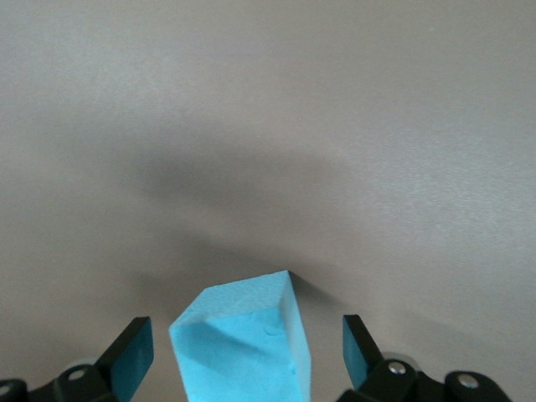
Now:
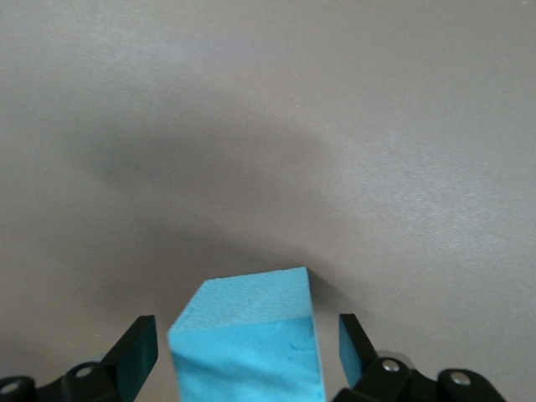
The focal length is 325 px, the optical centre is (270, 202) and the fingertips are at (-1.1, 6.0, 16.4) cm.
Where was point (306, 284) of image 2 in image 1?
[283, 283]
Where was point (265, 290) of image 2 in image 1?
[250, 290]
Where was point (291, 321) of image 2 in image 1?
[262, 311]
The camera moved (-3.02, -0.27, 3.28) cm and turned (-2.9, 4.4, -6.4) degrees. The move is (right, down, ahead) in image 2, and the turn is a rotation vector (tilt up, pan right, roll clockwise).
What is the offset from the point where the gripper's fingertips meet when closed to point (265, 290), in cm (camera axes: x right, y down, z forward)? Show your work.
In image 1: (250, 290)
Lens distortion: small
With the camera's turn undone = (250, 290) rotated by (2.9, -4.4, 6.4) degrees = (216, 269)
Disparity in x = 216 - 265 = -49 px
Pixels from centre = 216 - 270 = -54 px
Depth = (focal length × move right - pixels from centre × move ahead) / disparity = (325 × (-3.02) - (-54) × 3.28) / (-49) = (-981.5 - (-177.12)) / (-49) = -804.38 / (-49) = 16.4 cm
Right of the camera = (x - centre x) × depth / focal length = (265 - 270) × 16.4 / 325 = -0.3 cm
Down from the camera = (y - centre y) × depth / focal length = (290 - 202) × 16.4 / 325 = 4.4 cm
Offset = (right, down, depth) - fingertips = (-0.3, 4.4, 16.4) - (-1.1, 6.0, 16.4) = (0.8, -1.6, 0.0) cm
Would closing now pinch that exact spot? maybe
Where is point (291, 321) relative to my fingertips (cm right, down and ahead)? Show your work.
In image 1: (262, 311)
Lens distortion: small
With the camera's turn undone = (262, 311) rotated by (2.9, -4.4, 6.4) degrees = (226, 291)
Disparity in x = 226 - 291 = -65 px
Pixels from centre = 226 - 270 = -44 px
Depth = (focal length × move right - pixels from centre × move ahead) / disparity = (325 × (-3.02) - (-44) × 3.28) / (-65) = (-981.5 - (-144.32)) / (-65) = -837.18 / (-65) = 12.9 cm
Right of the camera = (x - centre x) × depth / focal length = (291 - 270) × 12.9 / 325 = 0.8 cm
Down from the camera = (y - centre y) × depth / focal length = (321 - 202) × 12.9 / 325 = 4.7 cm
Offset = (right, down, depth) - fingertips = (0.8, 4.7, 12.9) - (-1.1, 6.0, 16.4) = (1.9, -1.3, -3.5) cm
Would closing now pinch that exact spot? maybe
